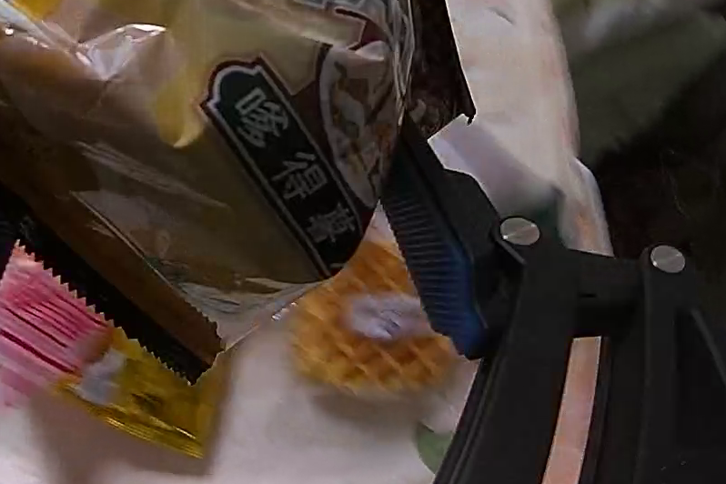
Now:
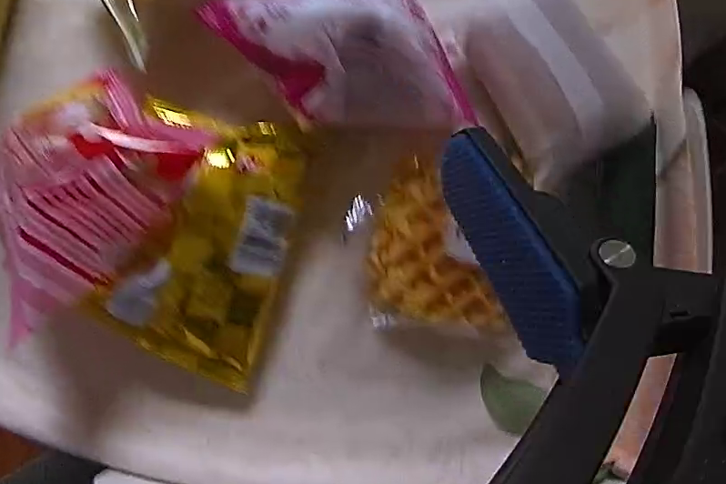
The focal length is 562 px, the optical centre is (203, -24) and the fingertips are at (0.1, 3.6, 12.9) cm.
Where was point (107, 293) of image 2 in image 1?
[76, 379]
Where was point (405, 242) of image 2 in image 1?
[318, 324]
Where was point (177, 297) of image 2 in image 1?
[133, 381]
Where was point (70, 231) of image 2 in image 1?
[40, 329]
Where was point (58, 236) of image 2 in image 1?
[31, 334]
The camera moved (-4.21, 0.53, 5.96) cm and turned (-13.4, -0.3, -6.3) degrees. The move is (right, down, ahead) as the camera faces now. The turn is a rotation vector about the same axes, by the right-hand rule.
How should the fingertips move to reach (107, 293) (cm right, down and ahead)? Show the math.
In image 1: (76, 379)
Lens distortion: too large to triangulate
Depth by eye ≈ 20.5 cm
Right of the camera ≈ -4.0 cm
Down from the camera ≈ 13.2 cm
Offset = (right, down, depth) - fingertips = (-4.0, 13.2, 20.5) - (0.1, 3.6, 12.9) = (-4.1, 9.6, 7.6) cm
Between the fingers? no
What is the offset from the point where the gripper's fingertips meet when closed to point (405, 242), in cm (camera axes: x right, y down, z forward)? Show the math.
In image 1: (318, 324)
Lens distortion: too large to triangulate
Depth by eye ≈ 20.4 cm
Right of the camera ≈ 8.4 cm
Down from the camera ≈ 11.1 cm
Offset = (right, down, depth) - fingertips = (8.4, 11.1, 20.4) - (0.1, 3.6, 12.9) = (8.3, 7.5, 7.5) cm
Between the fingers? no
